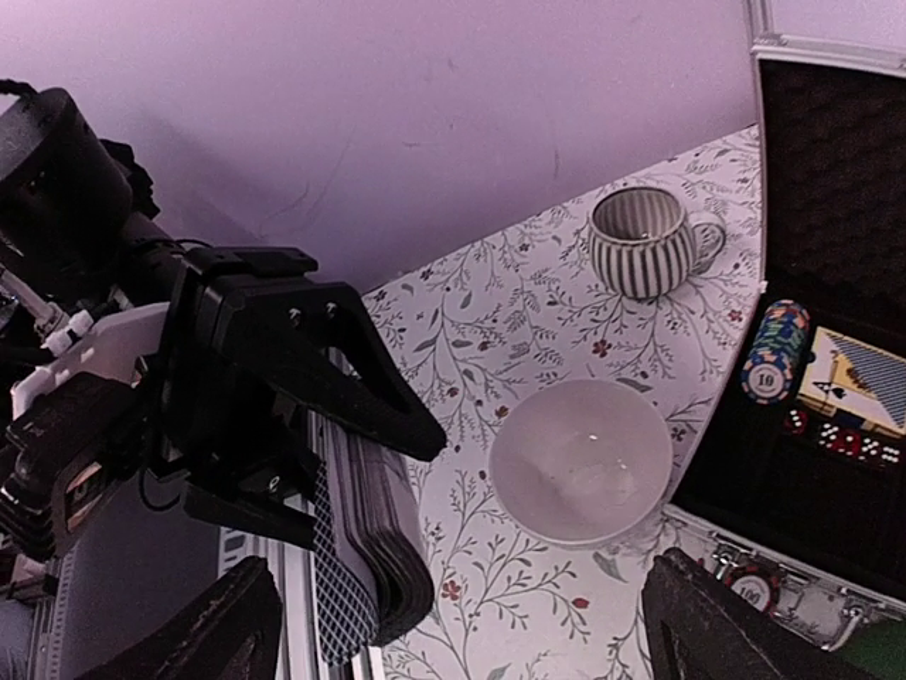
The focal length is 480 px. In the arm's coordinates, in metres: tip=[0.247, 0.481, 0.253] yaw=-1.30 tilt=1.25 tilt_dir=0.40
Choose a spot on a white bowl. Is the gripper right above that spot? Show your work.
White bowl: at (581, 466)
Where the gripper would land: (598, 665)
Gap right in the image ~ 0.010 m (as if seen from straight overhead; perspective puts the point's pixel left of the landing spot)
Gap up in the image ~ 0.140 m
Image right, in the arm's axes = (cos(yaw), sin(yaw)) = (cos(-1.30), sin(-1.30)) = (0.267, -0.964)
Image up, in the arm's axes = (-sin(yaw), cos(yaw)) = (0.964, 0.267)
Move = gap right * image right + gap up * image up = 0.010 * (0.267, -0.964) + 0.140 * (0.964, 0.267) = (0.138, 0.028) m
Target = tip + move = (0.247, 0.481) + (0.138, 0.028) = (0.385, 0.509) m
Distance to move = sqrt(0.138**2 + 0.028**2) = 0.141 m
Lined up (within 0.02 m)? 0.141 >= 0.02, so no
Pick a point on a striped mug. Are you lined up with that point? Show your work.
Striped mug: at (646, 244)
Where the gripper would land: (598, 665)
Gap right in the image ~ 0.108 m
Gap up in the image ~ 0.284 m
Image right, in the arm's axes = (cos(yaw), sin(yaw)) = (cos(-1.30), sin(-1.30)) = (0.267, -0.964)
Image up, in the arm's axes = (-sin(yaw), cos(yaw)) = (0.964, 0.267)
Move = gap right * image right + gap up * image up = 0.108 * (0.267, -0.964) + 0.284 * (0.964, 0.267) = (0.303, -0.028) m
Target = tip + move = (0.247, 0.481) + (0.303, -0.028) = (0.550, 0.453) m
Distance to move = sqrt(0.303**2 + (-0.028)**2) = 0.304 m
Lined up (within 0.02 m)? 0.304 >= 0.02, so no
